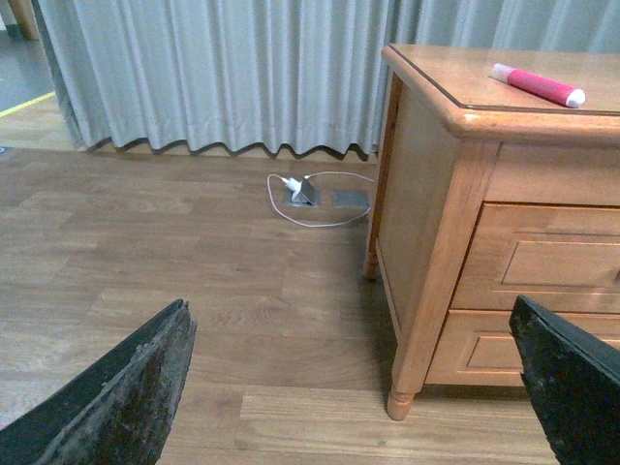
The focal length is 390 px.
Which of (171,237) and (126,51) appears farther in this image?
(126,51)

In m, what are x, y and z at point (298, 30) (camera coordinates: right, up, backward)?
(-0.035, 0.666, -1.233)

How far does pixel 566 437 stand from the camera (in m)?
0.080

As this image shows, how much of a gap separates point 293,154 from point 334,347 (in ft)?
3.242

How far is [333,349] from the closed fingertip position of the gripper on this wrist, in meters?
0.710

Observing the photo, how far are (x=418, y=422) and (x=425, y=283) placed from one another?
1.043 feet

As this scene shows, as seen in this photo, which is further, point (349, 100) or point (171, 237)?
point (349, 100)

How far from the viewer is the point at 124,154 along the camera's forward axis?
1.562m

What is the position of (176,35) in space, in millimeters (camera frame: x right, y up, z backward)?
(-432, 659, -1246)

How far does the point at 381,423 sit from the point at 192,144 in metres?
1.210

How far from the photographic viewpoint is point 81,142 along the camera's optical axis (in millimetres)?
1553

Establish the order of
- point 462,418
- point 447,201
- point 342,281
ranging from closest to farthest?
point 447,201
point 462,418
point 342,281

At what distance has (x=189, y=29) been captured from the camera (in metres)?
1.227

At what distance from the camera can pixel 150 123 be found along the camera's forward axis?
55.77 inches

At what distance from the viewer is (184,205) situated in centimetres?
123.5

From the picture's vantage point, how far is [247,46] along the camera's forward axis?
125.9 cm

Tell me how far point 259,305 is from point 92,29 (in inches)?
42.73

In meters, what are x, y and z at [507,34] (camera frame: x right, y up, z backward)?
(0.577, 0.595, -1.118)

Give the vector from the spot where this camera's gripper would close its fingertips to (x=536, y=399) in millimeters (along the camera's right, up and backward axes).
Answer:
(44, -16, 13)

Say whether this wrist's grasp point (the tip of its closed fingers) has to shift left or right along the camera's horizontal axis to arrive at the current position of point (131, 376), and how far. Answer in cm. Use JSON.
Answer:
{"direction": "left", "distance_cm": 4.2}

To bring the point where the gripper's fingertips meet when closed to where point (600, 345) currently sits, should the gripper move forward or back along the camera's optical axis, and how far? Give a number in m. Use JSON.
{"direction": "back", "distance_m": 0.023}

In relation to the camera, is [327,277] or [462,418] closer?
[462,418]

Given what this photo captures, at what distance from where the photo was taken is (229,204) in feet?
4.116

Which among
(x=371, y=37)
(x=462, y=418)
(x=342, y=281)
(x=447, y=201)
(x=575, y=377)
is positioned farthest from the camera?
(x=371, y=37)

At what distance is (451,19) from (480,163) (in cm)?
97.2

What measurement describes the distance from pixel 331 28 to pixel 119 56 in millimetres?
725

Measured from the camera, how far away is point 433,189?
439 mm
